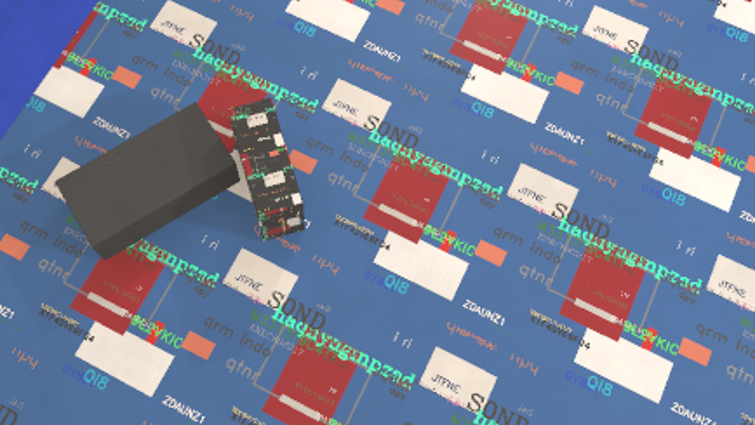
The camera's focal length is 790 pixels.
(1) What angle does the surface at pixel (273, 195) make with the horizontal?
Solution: 0°
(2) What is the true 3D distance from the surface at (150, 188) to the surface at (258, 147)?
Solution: 9.5 centimetres
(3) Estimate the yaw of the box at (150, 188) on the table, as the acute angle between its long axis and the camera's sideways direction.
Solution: 34°
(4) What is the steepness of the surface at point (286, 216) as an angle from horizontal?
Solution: 89°
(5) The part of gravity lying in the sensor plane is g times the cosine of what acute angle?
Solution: 71°
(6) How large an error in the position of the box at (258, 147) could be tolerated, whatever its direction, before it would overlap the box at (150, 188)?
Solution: 0.5 centimetres
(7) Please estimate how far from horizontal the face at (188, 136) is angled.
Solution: 0°
